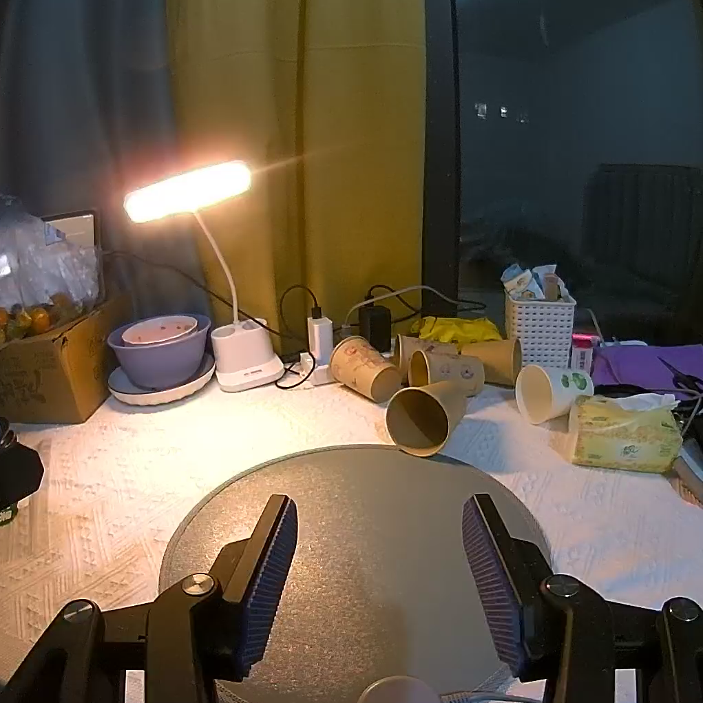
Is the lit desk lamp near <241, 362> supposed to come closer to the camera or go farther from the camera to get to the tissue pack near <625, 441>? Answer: closer
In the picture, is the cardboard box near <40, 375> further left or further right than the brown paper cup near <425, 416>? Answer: left
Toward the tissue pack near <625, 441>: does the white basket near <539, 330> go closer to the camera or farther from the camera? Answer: closer
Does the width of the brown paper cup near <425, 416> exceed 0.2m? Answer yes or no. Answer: No.
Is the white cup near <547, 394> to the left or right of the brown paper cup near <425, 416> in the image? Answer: right
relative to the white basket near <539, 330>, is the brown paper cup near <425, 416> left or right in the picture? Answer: left
